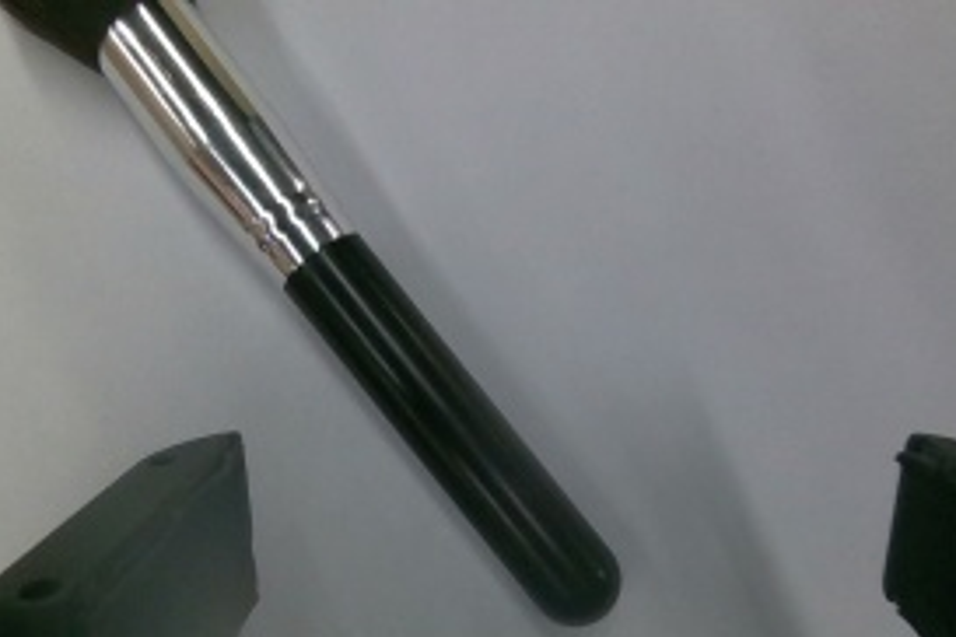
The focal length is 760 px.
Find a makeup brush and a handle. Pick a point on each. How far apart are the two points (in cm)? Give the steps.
Makeup brush: pixel (141, 43), depth ~ 12.6 cm
Handle: pixel (435, 404), depth ~ 13.1 cm
Difference in the image plane ~ 7.8 cm
Depth difference = 13.1 - 12.6 = 0.5 cm
Straight-line distance = sqrt(difference in the image plane**2 + depth difference**2) = sqrt(7.8**2 + 0.5**2) = 7.8 cm
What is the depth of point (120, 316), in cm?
14.5
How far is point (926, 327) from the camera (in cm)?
14.4
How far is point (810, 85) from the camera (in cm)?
14.5
